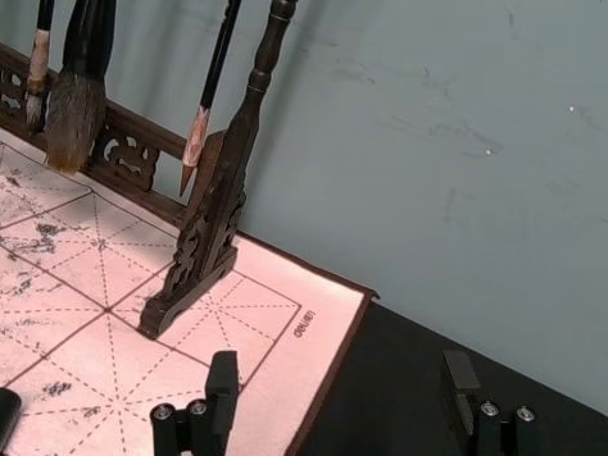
the surface at 571,142 depth estimate: 34.5 centimeters
the surface at 96,211 vs the surface at 99,387 nearer: the surface at 99,387
camera range to the surface at 516,97: 34.5 centimeters
